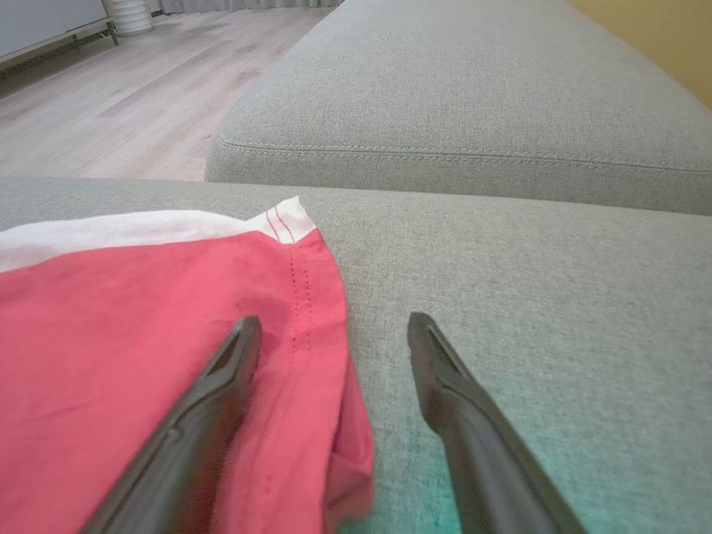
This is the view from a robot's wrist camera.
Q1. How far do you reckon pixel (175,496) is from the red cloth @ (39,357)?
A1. The 3D distance between pixel (175,496) and the red cloth @ (39,357) comes to 87 mm.

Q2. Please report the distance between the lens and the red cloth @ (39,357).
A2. From the lens, the red cloth @ (39,357) is about 105 mm away.

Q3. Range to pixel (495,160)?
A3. Pixel (495,160) appears at a camera distance of 341 mm.

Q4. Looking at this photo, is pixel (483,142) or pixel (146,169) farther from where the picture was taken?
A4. Comparing pixel (483,142) with pixel (146,169), the object at greater depth is pixel (146,169).

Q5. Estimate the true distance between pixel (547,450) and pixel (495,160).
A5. The Euclidean distance from pixel (547,450) to pixel (495,160) measures 290 mm.

